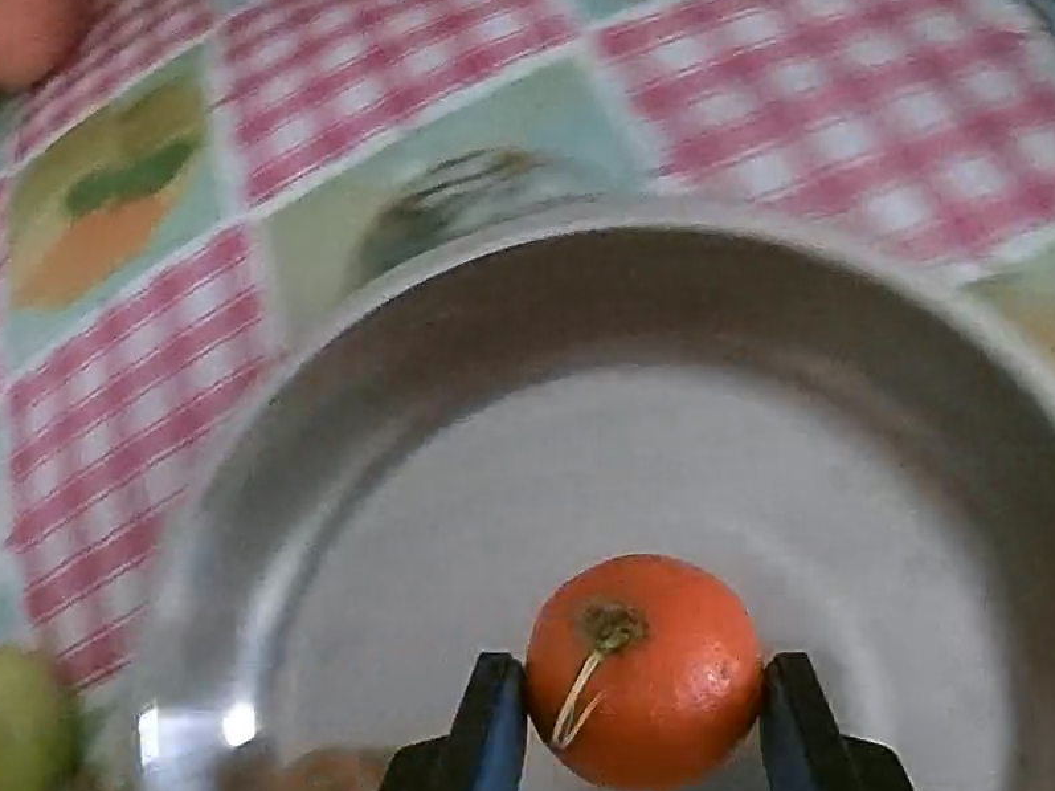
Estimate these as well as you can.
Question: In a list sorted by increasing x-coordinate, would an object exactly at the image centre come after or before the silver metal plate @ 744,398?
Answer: before

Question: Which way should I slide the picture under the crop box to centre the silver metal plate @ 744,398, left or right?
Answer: left

